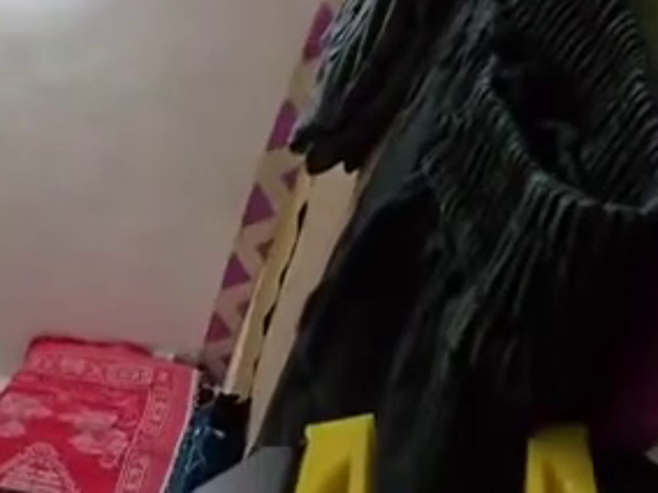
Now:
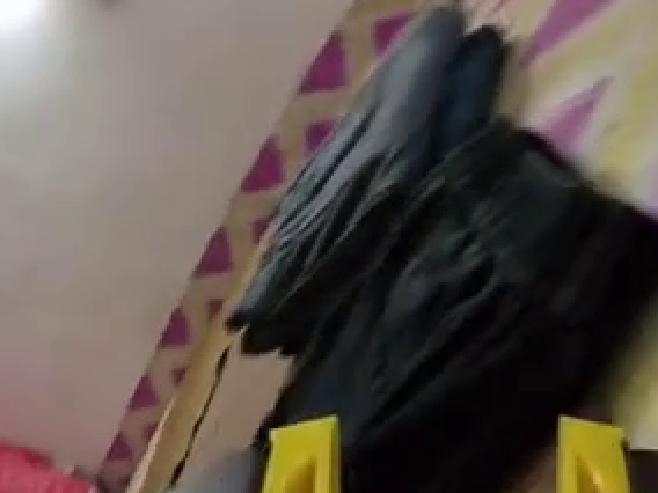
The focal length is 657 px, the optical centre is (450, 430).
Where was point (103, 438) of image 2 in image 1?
[200, 321]
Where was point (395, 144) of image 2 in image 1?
out of view
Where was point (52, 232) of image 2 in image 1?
[122, 130]
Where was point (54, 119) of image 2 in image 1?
[106, 21]
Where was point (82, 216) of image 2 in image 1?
[149, 110]
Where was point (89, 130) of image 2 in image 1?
[142, 26]
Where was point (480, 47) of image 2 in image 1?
out of view
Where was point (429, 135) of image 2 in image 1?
out of view
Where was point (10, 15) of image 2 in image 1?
out of view
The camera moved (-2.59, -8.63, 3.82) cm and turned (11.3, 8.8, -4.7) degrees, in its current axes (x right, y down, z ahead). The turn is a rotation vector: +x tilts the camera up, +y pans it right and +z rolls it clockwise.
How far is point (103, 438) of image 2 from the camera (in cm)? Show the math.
Match in image 1: (200, 321)
Lens distortion: too large to triangulate
Depth by eye ≈ 280.1 cm
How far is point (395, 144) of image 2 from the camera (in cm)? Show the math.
Match in image 1: out of view, so can't triangulate
Depth by eye ≈ 43.7 cm
